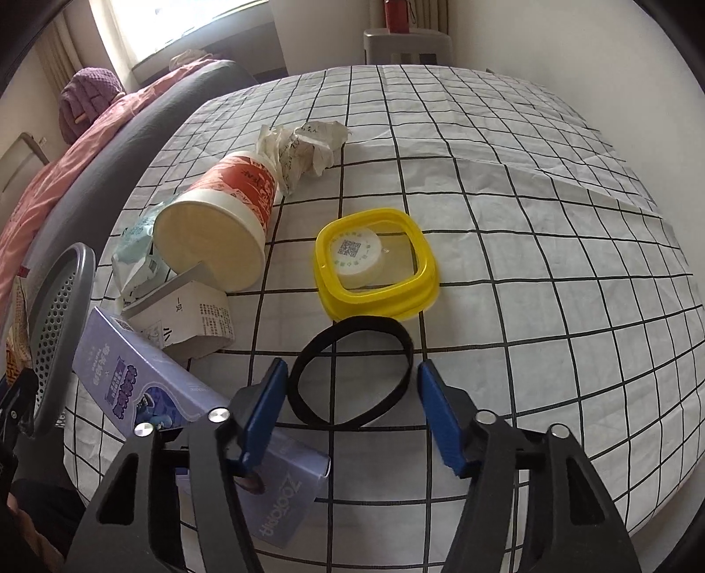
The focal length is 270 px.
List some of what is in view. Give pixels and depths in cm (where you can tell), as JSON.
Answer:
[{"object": "checked cloth", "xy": [529, 265], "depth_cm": 14.8}, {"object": "black band", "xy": [353, 370]}, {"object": "paper cup", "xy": [225, 216], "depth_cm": 11.7}, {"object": "purple box", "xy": [146, 388], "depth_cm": 8.8}, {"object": "small white carton", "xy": [194, 322], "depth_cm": 12.9}, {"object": "yellow lid", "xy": [375, 265], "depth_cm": 14.8}]

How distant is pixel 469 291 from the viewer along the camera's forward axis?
5.72 inches

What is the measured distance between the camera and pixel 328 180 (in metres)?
0.20

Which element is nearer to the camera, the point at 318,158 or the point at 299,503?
the point at 299,503

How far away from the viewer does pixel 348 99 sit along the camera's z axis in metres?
0.29

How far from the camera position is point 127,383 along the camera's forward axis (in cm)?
8.8

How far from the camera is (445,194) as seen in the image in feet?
0.60

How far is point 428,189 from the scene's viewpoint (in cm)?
18.6

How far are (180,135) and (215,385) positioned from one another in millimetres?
385

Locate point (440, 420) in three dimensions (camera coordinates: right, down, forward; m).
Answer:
(0.031, 0.044, 0.084)

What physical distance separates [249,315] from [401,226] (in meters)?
0.10

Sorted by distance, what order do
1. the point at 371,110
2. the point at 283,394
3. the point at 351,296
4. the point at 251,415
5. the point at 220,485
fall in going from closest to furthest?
the point at 220,485 < the point at 251,415 < the point at 283,394 < the point at 351,296 < the point at 371,110

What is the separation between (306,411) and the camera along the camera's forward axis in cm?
12.5

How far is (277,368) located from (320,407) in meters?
0.04

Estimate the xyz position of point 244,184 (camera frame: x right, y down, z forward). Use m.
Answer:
(-0.063, -0.064, 0.139)

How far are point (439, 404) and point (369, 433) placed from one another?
4.6 cm

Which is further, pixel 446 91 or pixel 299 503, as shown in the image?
pixel 446 91

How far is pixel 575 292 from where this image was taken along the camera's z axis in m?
0.14
